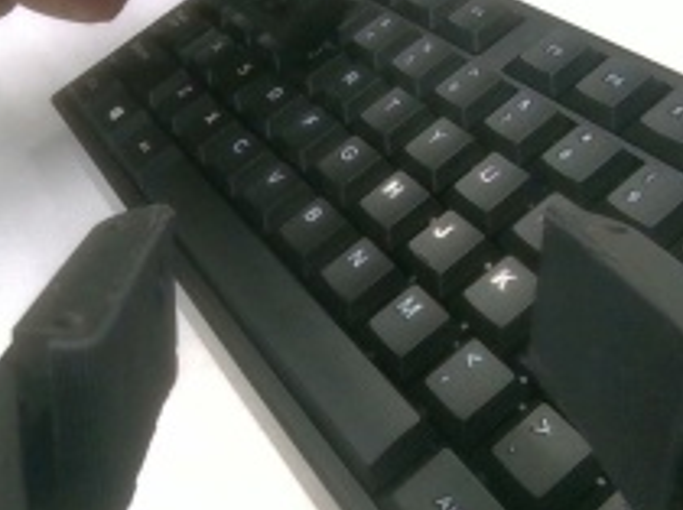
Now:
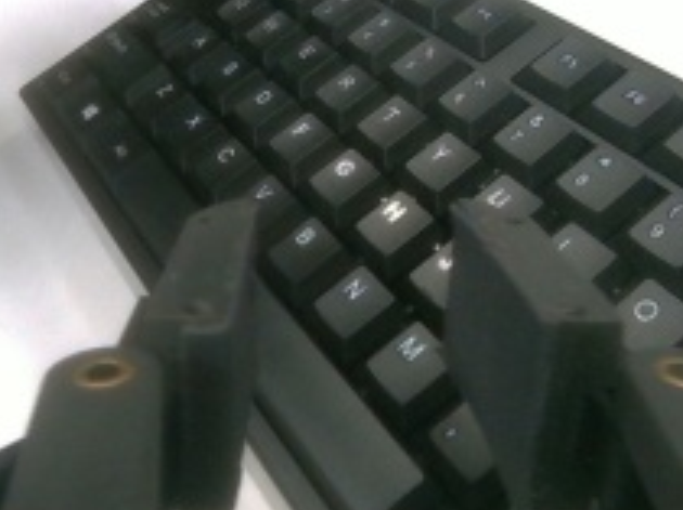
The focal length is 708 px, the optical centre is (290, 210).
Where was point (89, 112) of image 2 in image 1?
[115, 113]
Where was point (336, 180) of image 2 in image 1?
[341, 164]
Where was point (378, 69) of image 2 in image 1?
[380, 65]
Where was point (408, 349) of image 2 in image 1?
[406, 308]
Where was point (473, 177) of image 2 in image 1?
[465, 156]
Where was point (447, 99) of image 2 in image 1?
[442, 88]
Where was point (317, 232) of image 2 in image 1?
[323, 210]
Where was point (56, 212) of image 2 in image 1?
[86, 207]
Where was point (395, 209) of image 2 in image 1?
[394, 187]
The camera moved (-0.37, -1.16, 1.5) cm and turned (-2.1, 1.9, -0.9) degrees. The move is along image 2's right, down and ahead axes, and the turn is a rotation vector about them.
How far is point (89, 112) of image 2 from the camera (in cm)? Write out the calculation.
Same point in image 1: (115, 113)
Lens distortion: small
Corrected for the turn = (115, 113) rotated by (2.1, -1.9, 0.9) degrees = (91, 82)
Disparity in y = 82 - 112 = -30 px
Pixels from centre = 82 - 210 = -128 px
Depth = (focal length * move down - pixels from centre * move ahead) / disparity = (708 * (-1.16) - (-128) * 1.5) / (-30) = (-821.28 - (-192)) / (-30) = -629.28 / (-30) = 21.0 cm
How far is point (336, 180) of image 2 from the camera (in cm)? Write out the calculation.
Same point in image 1: (341, 164)
Lens distortion: small
Corrected for the turn = (341, 164) rotated by (2.1, -1.9, 0.9) degrees = (318, 139)
Disparity in y = 139 - 180 = -41 px
Pixels from centre = 139 - 210 = -71 px
Depth = (focal length * move down - pixels from centre * move ahead) / disparity = (708 * (-1.16) - (-71) * 1.5) / (-41) = (-821.28 - (-106.5)) / (-41) = -714.78 / (-41) = 17.4 cm
